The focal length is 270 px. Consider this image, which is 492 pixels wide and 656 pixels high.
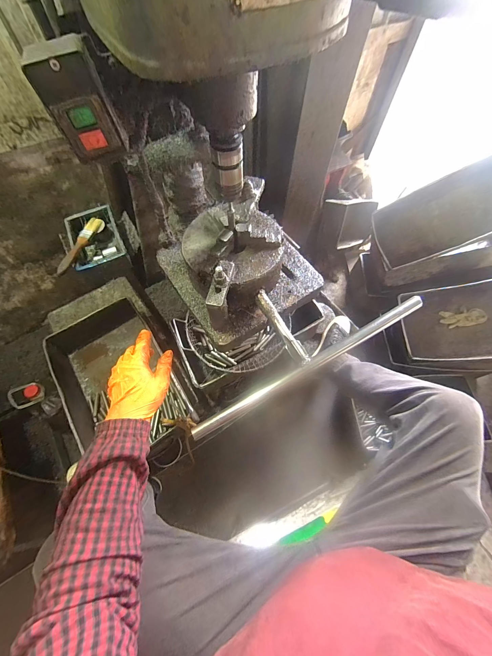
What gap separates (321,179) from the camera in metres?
1.210

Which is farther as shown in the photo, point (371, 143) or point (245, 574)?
point (371, 143)

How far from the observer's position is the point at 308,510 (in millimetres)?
692

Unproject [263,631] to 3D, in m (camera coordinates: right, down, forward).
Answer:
(0.018, 0.304, 0.269)

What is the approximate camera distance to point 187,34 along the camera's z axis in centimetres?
19.0

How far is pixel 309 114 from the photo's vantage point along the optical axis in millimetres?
895

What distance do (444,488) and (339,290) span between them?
4.779 ft

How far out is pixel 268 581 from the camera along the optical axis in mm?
434

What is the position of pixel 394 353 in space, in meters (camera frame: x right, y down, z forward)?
(0.767, 0.131, 1.390)

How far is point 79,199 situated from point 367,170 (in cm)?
194.5

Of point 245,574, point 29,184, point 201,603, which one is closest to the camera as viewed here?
point 201,603

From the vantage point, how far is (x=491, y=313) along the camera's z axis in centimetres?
129.2

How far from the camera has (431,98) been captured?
4.900 ft

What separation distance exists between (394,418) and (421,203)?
4.273ft

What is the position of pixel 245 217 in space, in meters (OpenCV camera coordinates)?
(-0.001, -0.217, 0.525)

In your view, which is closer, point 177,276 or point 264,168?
point 177,276

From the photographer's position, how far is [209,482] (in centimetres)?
123.6

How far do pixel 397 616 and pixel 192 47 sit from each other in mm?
511

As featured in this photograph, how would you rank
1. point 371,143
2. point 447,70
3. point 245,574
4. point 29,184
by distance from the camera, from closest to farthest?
point 245,574, point 29,184, point 447,70, point 371,143

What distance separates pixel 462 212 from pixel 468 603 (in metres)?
1.658

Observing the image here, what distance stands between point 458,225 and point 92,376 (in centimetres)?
179.6

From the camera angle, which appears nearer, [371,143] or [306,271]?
[306,271]

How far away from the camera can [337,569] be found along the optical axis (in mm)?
352
